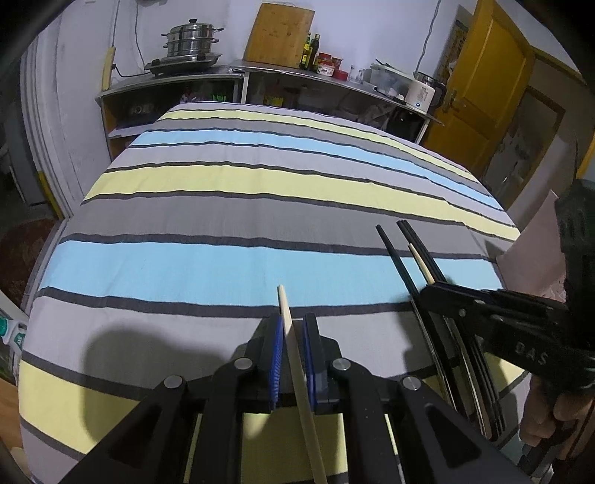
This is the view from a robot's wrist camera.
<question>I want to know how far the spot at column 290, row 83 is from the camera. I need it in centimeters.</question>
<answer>101.9</answer>
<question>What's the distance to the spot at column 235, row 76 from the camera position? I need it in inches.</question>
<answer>27.5</answer>
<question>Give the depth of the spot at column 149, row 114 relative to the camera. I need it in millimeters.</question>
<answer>802</answer>
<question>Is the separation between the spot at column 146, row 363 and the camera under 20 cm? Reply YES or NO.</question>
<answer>YES.</answer>
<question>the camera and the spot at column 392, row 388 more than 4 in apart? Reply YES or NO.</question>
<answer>NO.</answer>
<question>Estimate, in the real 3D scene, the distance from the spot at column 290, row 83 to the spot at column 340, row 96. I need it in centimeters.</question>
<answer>32.1</answer>
